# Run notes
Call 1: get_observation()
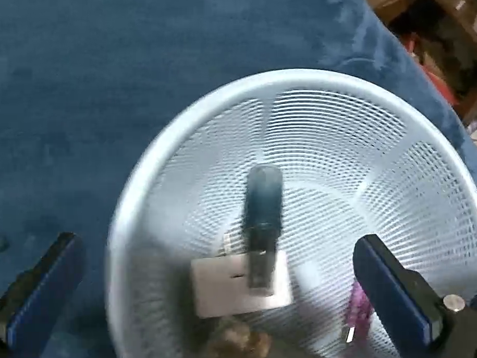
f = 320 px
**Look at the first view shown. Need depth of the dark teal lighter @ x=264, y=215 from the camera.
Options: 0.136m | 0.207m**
0.207m

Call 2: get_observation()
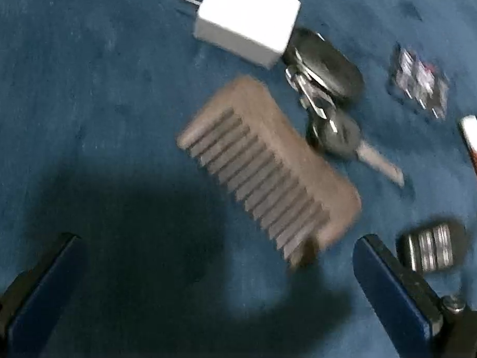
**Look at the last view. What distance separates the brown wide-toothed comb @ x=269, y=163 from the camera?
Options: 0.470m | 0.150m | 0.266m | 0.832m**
0.150m

